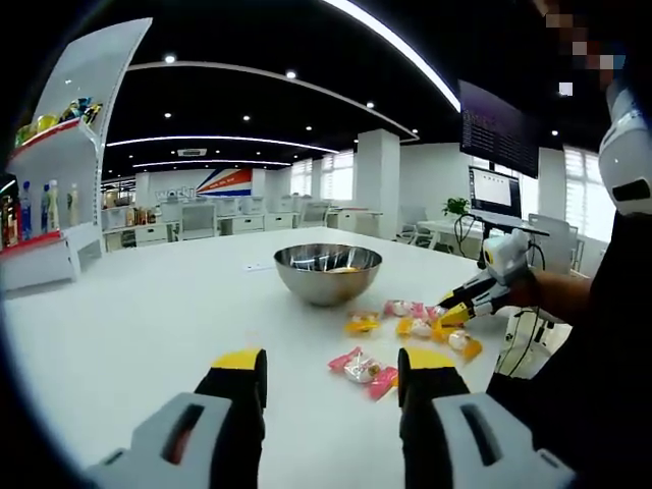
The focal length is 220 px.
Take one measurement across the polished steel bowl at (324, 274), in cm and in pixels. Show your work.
Real size ≈ 15.4 cm
Opposite edges: (279, 274), (375, 274)
Size in the image = 375 - 279 = 96 px
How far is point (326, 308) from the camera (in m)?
0.380
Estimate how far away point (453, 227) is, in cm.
206.1
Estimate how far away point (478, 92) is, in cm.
59.8
